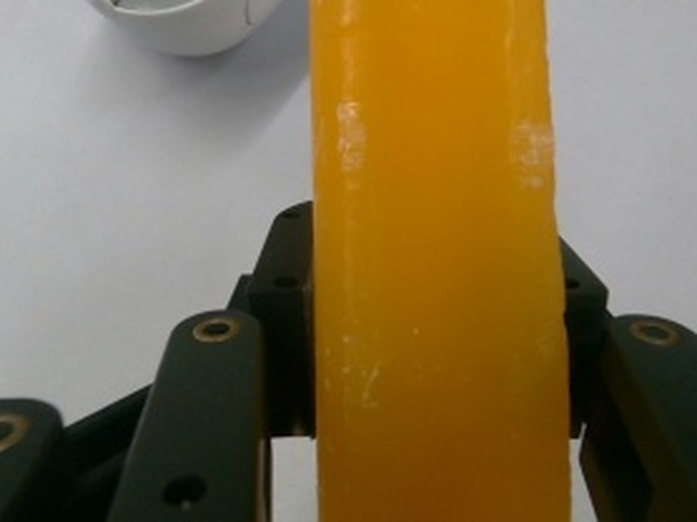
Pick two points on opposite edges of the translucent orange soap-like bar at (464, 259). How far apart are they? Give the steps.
Physical span ≈ 3.4 cm
Edges: (314, 263), (557, 257)
Apparent span = sqrt((557 - 314)^2 + (263 - 257)^2) = 243 px
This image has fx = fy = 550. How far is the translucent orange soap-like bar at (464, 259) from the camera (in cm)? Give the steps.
Depth = focal length * physical span / apparent span = 550 * 3.4 / 243 = 7.7 cm
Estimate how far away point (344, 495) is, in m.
0.072
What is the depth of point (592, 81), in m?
0.236
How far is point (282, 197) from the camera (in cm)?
22.2
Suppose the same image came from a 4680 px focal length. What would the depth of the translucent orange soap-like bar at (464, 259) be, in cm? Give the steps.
Depth = focal length * physical span / apparent span = 4680 * 3.4 / 243 = 65.5 cm
